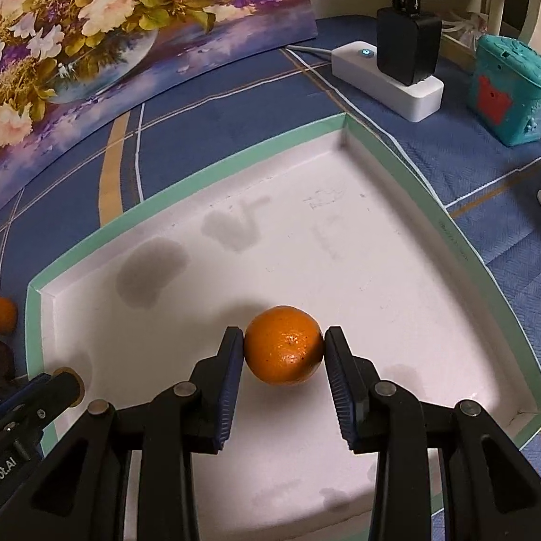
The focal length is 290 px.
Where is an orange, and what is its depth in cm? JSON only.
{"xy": [283, 348], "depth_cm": 11.0}
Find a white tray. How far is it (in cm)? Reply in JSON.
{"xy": [317, 220], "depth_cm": 18.3}
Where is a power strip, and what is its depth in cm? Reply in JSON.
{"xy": [354, 60], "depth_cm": 22.4}
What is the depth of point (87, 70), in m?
0.241
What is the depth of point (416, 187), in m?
0.154
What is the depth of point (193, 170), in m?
0.220
